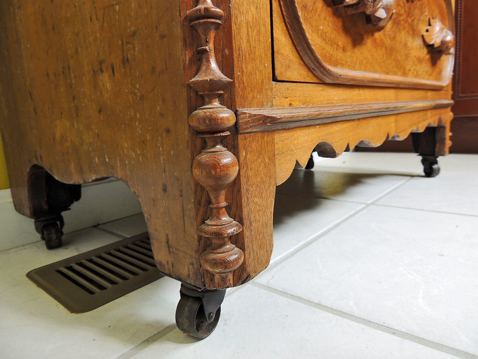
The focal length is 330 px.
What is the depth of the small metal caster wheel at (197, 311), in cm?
25.8
